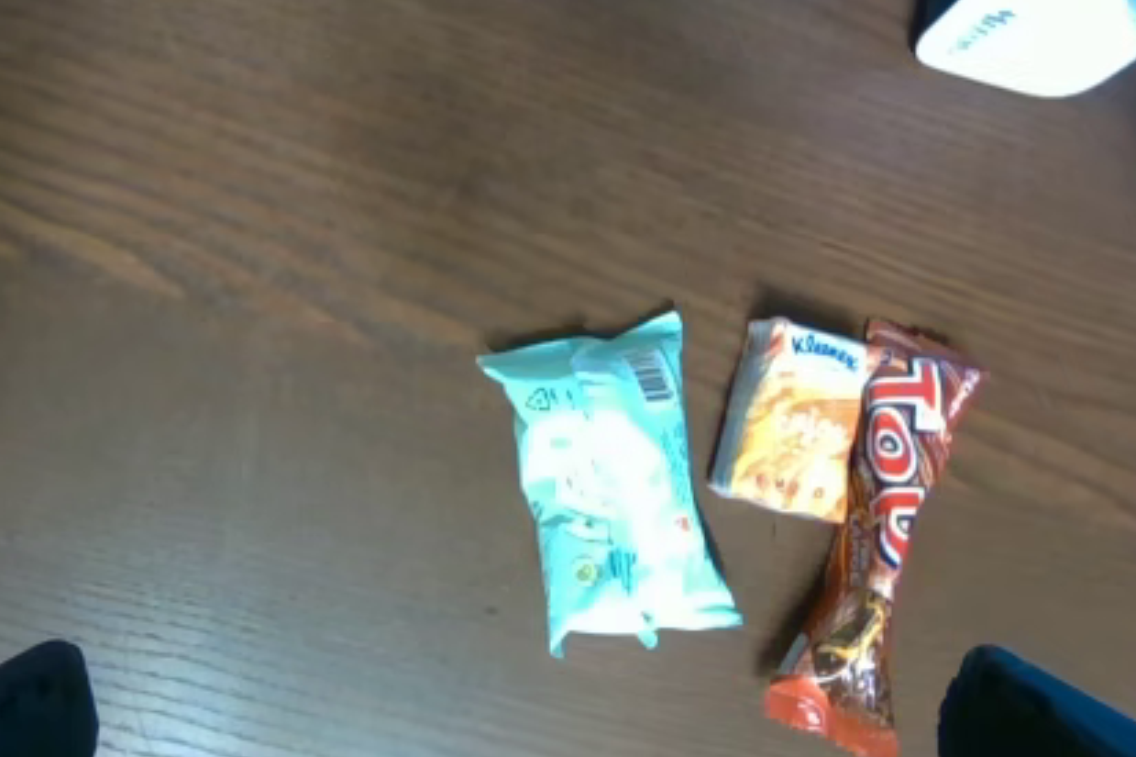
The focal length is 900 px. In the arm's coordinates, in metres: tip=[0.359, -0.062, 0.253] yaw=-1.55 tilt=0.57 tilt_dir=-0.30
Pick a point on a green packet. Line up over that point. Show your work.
Green packet: pixel (595, 389)
Where the gripper would land: (377, 518)
Error right in the image ~ 0.079 m
Error up in the image ~ 0.050 m
Image right, in the arm's axes = (cos(yaw), sin(yaw)) = (cos(-1.55), sin(-1.55)) = (0.021, -1.000)
Image up, in the arm's axes = (-sin(yaw), cos(yaw)) = (1.000, 0.021)
Move = error right * image right + error up * image up = 0.079 * (0.021, -1.000) + 0.050 * (1.000, 0.021) = (0.052, -0.078) m
Goal = tip + move = (0.359, -0.062) + (0.052, -0.078) = (0.411, -0.140) m
Length of the move = sqrt(0.052**2 + (-0.078)**2) = 0.094 m
Lined up already (within 0.02 m)? 0.094 >= 0.02, so no
